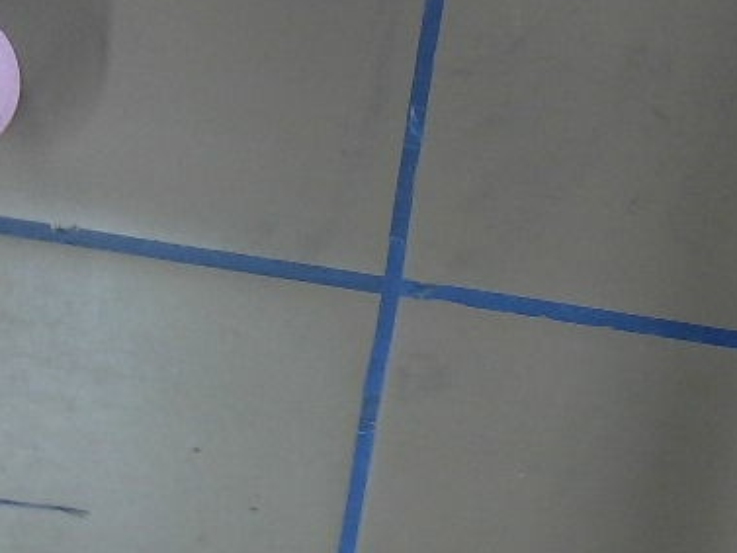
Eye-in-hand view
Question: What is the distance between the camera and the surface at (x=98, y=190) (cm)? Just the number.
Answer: 51.2

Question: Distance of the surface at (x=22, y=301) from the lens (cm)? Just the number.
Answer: 51.7

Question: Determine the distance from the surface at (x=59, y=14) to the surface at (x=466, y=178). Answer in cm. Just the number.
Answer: 23.6

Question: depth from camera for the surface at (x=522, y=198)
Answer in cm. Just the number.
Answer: 50.1

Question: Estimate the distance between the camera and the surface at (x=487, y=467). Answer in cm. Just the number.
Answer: 50.9

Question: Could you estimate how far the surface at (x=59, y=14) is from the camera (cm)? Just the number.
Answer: 50.8

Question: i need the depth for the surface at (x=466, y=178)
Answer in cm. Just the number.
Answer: 50.2

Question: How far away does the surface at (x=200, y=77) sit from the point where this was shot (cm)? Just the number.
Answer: 50.6

